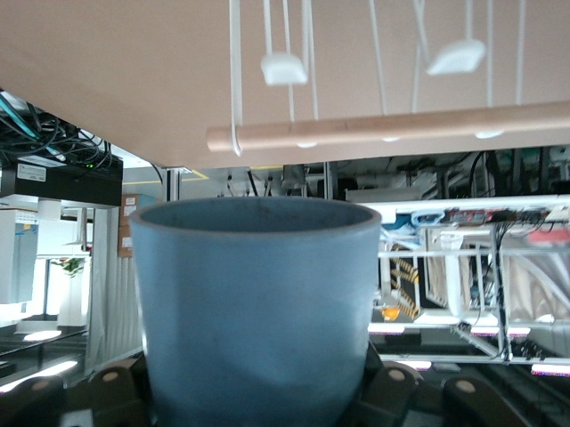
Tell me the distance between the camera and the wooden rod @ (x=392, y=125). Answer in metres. 0.193
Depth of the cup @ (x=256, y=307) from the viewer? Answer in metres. 0.075
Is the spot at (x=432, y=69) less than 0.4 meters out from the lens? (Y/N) Y
